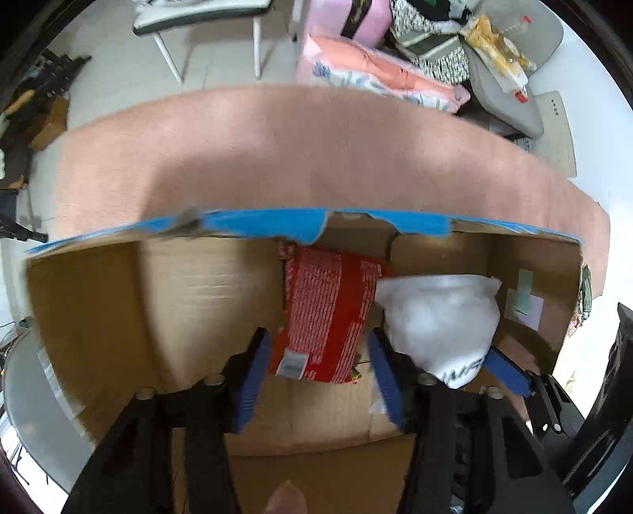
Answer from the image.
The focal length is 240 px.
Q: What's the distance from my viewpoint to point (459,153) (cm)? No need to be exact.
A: Roughly 17 cm
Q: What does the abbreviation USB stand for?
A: Universal Serial Bus
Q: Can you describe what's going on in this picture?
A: Black and blue gripper jaws reach over an open container holding a red packet and a white plastic bag. Behind it is a wide tan surface, and beyond that are a pale floor, part of a white seat and a grey chair piled with belongings.
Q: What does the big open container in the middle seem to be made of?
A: Brown cardboard
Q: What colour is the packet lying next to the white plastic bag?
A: Red
